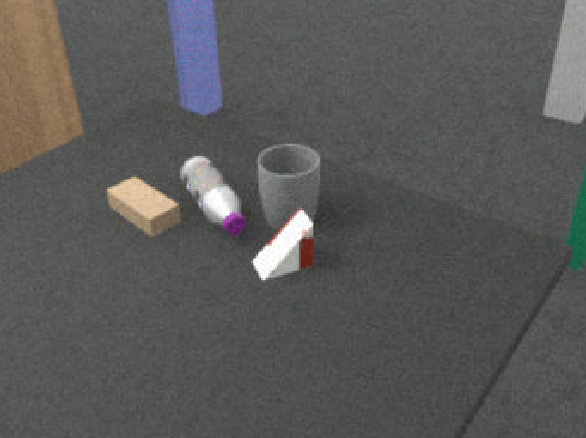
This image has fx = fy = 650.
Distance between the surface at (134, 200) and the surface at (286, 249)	25.5 cm
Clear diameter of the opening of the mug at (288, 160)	8.0 cm
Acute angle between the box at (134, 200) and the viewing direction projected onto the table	44 degrees
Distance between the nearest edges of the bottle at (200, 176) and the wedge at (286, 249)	5.2 cm
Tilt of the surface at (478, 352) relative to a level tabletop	0 degrees
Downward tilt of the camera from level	36 degrees
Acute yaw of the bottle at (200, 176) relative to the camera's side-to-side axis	63 degrees
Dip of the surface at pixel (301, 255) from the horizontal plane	90 degrees
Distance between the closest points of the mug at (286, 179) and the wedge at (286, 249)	3.2 cm
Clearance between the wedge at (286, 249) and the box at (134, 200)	14.4 cm
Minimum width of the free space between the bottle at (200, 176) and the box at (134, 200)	2.9 cm
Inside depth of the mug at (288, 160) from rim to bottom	9.3 cm
